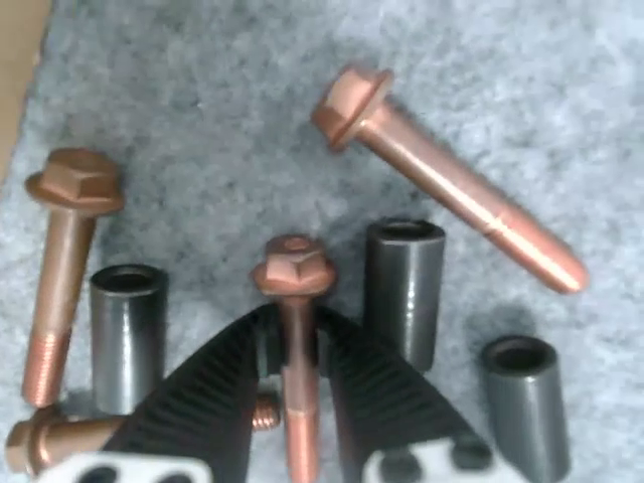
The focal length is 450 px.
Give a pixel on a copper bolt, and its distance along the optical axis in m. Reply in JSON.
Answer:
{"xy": [292, 270], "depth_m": 0.097}

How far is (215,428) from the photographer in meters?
0.085

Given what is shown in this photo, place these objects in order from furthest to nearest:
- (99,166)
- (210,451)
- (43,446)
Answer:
1. (43,446)
2. (99,166)
3. (210,451)

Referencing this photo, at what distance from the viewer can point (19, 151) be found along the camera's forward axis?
0.367ft

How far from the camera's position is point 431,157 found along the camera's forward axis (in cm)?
9.7

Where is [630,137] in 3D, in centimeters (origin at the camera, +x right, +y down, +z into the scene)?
(7.0, -2.4, 10.3)

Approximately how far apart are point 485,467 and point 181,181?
0.088 m

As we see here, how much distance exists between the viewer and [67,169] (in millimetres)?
97

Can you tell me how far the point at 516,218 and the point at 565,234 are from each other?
0.060ft

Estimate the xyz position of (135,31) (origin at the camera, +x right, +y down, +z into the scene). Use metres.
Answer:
(-0.041, -0.047, 0.102)

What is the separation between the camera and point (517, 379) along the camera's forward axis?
107 mm

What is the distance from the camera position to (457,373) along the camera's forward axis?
0.408 feet

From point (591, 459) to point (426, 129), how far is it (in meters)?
0.107

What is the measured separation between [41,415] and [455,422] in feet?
0.366

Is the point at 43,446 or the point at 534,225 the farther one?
the point at 43,446

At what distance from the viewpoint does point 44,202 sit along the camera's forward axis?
97mm

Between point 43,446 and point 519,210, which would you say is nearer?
point 519,210

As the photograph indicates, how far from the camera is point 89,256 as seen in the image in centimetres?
11.3
